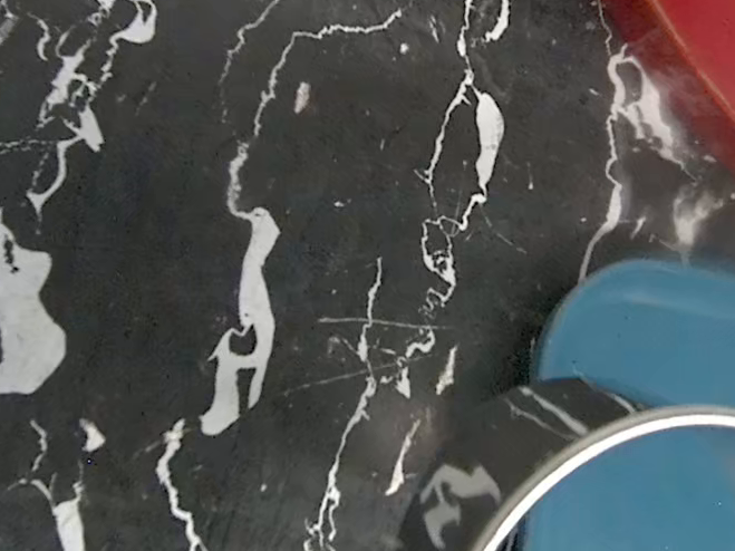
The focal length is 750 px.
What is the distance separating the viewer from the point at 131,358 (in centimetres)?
18.4

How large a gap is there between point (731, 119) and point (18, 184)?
18.7 cm

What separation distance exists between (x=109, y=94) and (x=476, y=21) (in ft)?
0.342

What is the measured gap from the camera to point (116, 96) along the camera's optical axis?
19.1 cm

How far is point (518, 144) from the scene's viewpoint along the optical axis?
21.5 centimetres

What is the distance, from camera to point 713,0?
9.37 inches

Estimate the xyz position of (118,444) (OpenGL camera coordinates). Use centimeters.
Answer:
(-5.5, -3.5, -18.0)

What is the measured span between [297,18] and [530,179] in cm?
7.8

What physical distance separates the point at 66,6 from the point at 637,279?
0.166 m

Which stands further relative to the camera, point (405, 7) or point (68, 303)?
point (405, 7)

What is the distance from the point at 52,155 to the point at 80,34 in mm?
30

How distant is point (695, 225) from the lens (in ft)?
0.741

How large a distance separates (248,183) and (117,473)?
71 mm

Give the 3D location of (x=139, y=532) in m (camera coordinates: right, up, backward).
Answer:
(-0.050, -0.053, -0.179)

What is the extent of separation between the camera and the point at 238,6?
0.202 meters

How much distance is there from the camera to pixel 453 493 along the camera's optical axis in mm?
113

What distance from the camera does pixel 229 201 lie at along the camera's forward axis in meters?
0.194

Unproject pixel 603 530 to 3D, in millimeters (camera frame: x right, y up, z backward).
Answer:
(64, -63, -200)

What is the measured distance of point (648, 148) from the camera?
22.6 centimetres
